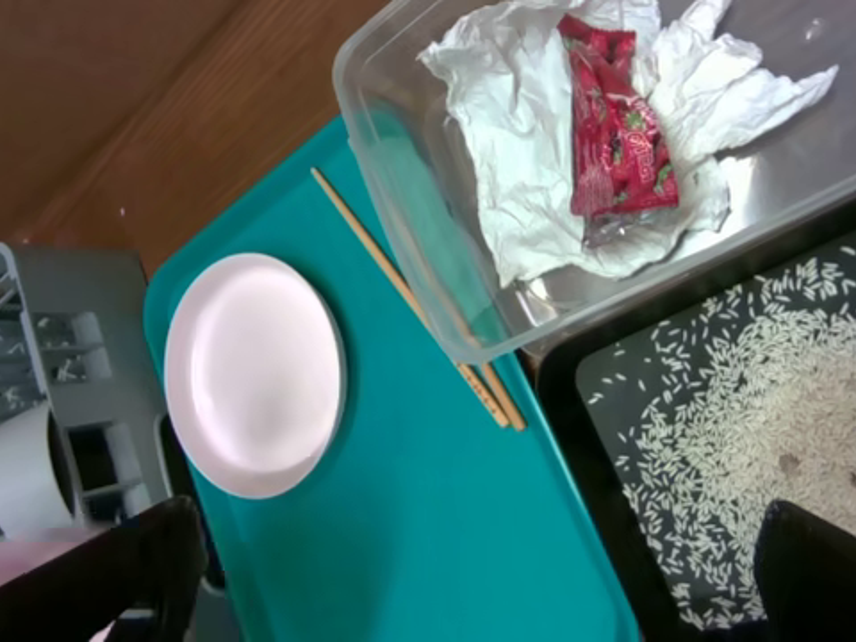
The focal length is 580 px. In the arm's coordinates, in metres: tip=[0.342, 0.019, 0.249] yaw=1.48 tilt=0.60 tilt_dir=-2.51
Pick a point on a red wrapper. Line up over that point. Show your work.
Red wrapper: pixel (621, 159)
Where the gripper would land: (665, 385)
Gap right in the image ≈ -0.017 m
Gap up in the image ≈ 0.117 m
Image right, in the arm's axes = (cos(yaw), sin(yaw)) = (cos(1.48), sin(1.48)) = (0.091, 0.996)
Image up, in the arm's axes = (-sin(yaw), cos(yaw)) = (-0.996, 0.091)
Move = gap right × image right + gap up × image up = -0.017 × (0.091, 0.996) + 0.117 × (-0.996, 0.091) = (-0.118, -0.006) m
Target = tip + move = (0.342, 0.019) + (-0.118, -0.006) = (0.224, 0.013) m
Distance to move = √((-0.118)² + (-0.006)²) = 0.118 m
Lined up to begin with (within 0.02 m)? 0.118 ≥ 0.02, so no
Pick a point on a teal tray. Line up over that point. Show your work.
Teal tray: pixel (428, 543)
Where the gripper would land: (665, 385)
Gap right in the image ≈ -0.154 m
Gap up in the image ≈ -0.114 m
Image right, in the arm's axes = (cos(yaw), sin(yaw)) = (cos(1.48), sin(1.48)) = (0.091, 0.996)
Image up, in the arm's axes = (-sin(yaw), cos(yaw)) = (-0.996, 0.091)
Move = gap right × image right + gap up × image up = -0.154 × (0.091, 0.996) + (-0.114) × (-0.996, 0.091) = (0.100, -0.164) m
Target = tip + move = (0.342, 0.019) + (0.100, -0.164) = (0.442, -0.145) m
Distance to move = √(0.100² + (-0.164)²) = 0.192 m
Lined up to begin with (within 0.02 m)? 0.192 ≥ 0.02, so no
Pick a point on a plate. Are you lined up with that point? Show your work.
Plate: pixel (254, 348)
Where the gripper would land: (665, 385)
Gap right in the image ≈ -0.312 m
Gap up in the image ≈ 0.014 m
Image right, in the arm's axes = (cos(yaw), sin(yaw)) = (cos(1.48), sin(1.48)) = (0.091, 0.996)
Image up, in the arm's axes = (-sin(yaw), cos(yaw)) = (-0.996, 0.091)
Move = gap right × image right + gap up × image up = -0.312 × (0.091, 0.996) + 0.014 × (-0.996, 0.091) = (-0.042, -0.309) m
Target = tip + move = (0.342, 0.019) + (-0.042, -0.309) = (0.300, -0.290) m
Distance to move = √((-0.042)² + (-0.309)²) = 0.312 m
Lined up (within 0.02 m)? 0.312 ≥ 0.02, so no
